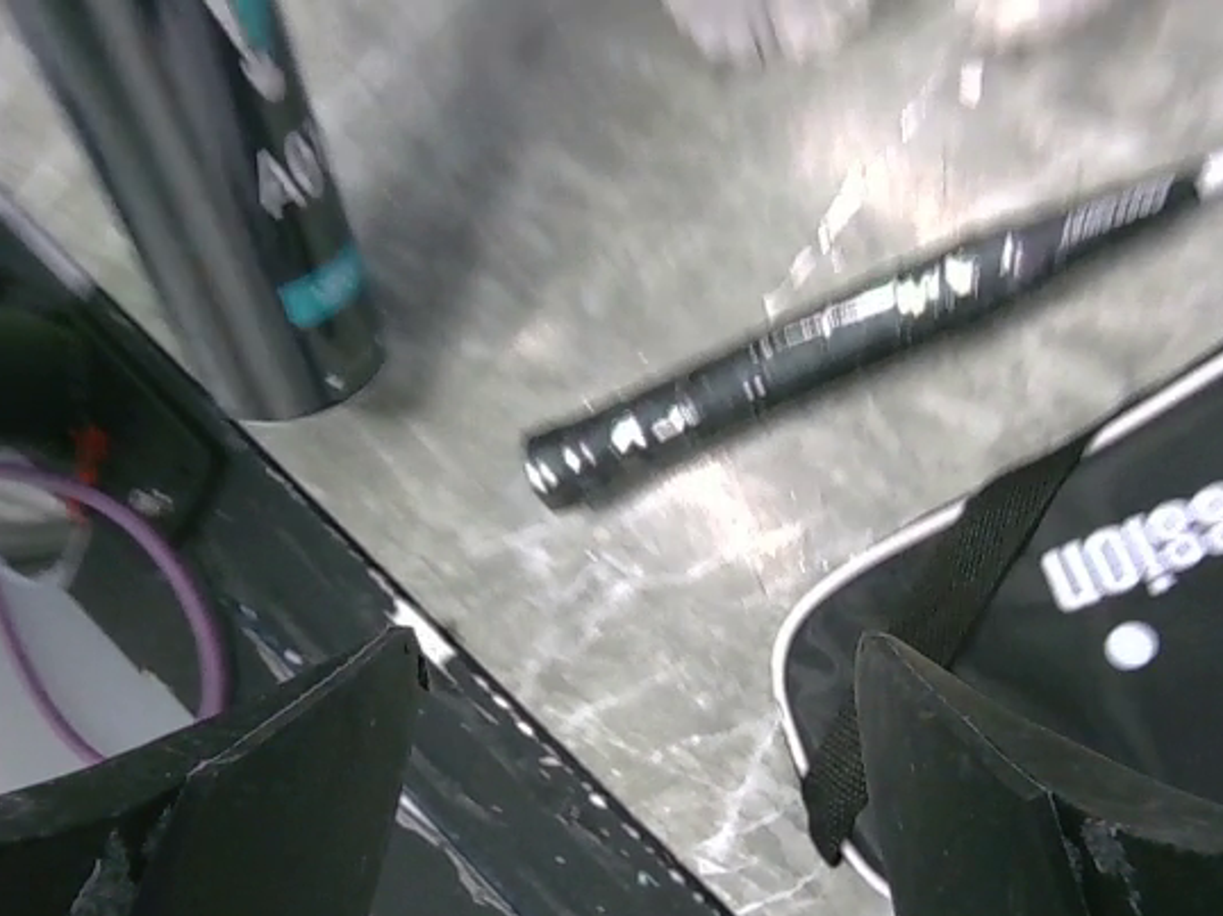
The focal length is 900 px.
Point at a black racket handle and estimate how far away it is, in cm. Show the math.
Position in the image: (903, 307)
Opposite edges: (529, 483), (1196, 174)
Size in the image = √((1196 − 529)² + (483 − 174)²) = 735 px
Real size ≈ 20.7 cm
Distance from the camera = focal length × real size ÷ size in the image = 900 × 20.7 ÷ 735 = 25.3 cm
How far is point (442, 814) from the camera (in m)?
0.350
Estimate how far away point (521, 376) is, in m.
0.323
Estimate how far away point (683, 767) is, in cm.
31.3
